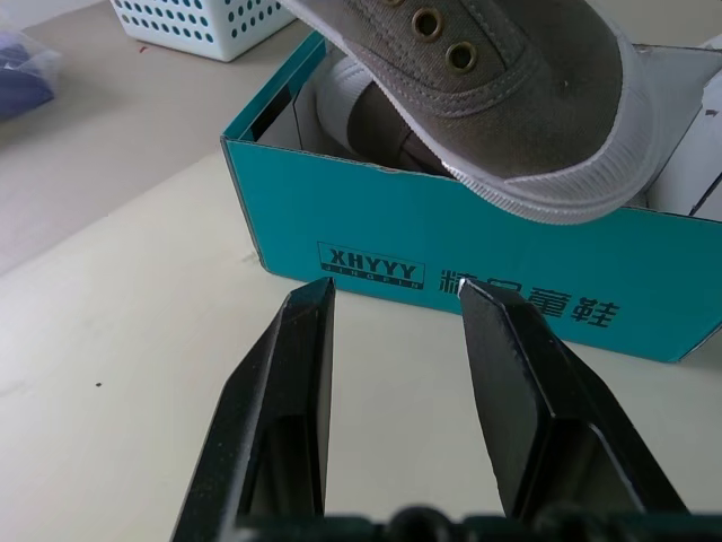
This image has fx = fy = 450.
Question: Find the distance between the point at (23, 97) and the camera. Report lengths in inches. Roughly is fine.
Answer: In camera coordinates, the point at (23, 97) has a depth of 15 inches.

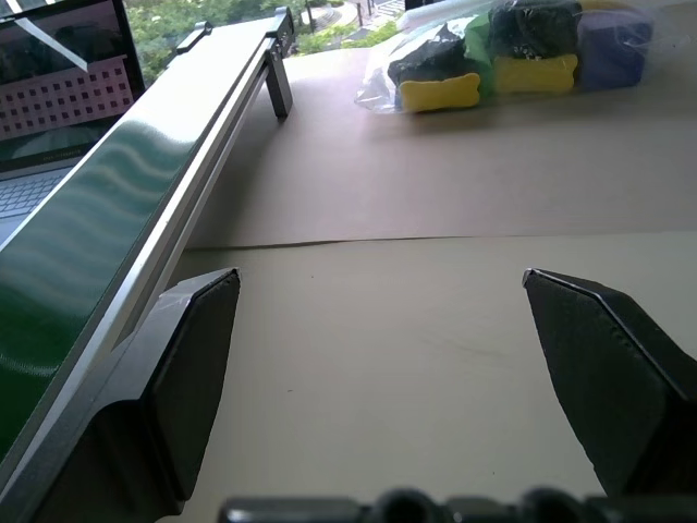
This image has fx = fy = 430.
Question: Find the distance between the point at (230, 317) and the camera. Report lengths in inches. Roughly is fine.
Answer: In camera coordinates, the point at (230, 317) has a depth of 4 inches.

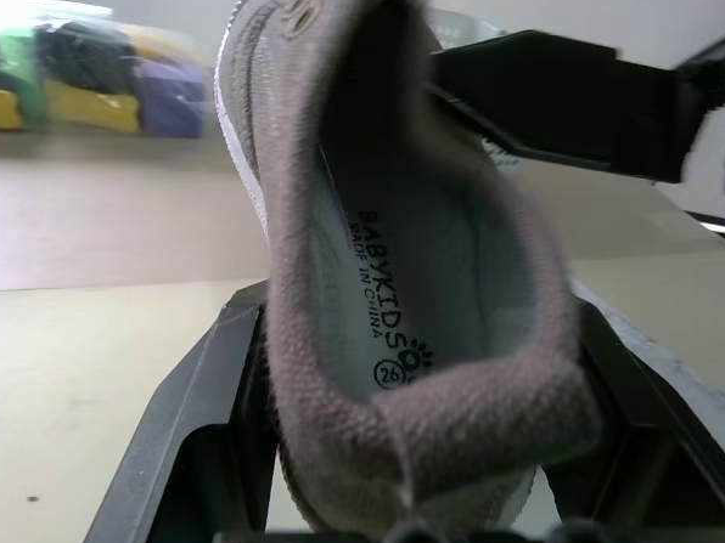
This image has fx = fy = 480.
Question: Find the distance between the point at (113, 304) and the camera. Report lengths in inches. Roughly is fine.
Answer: In camera coordinates, the point at (113, 304) has a depth of 10 inches.

